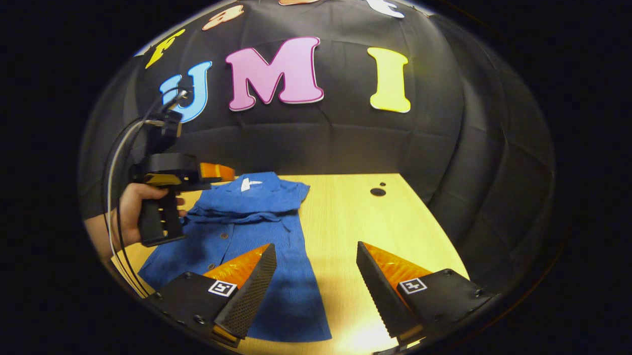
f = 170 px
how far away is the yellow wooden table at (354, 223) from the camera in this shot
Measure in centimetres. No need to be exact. Somewhere near 38 centimetres.
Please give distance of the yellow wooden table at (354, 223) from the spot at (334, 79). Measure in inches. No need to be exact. They're about 20 inches apart.
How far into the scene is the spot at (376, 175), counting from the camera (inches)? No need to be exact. 25 inches or so.
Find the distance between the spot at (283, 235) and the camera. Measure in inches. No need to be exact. 14 inches from the camera.
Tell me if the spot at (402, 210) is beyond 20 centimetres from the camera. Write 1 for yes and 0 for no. 1
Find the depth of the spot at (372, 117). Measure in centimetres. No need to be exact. It's roughly 50 centimetres from the lens.
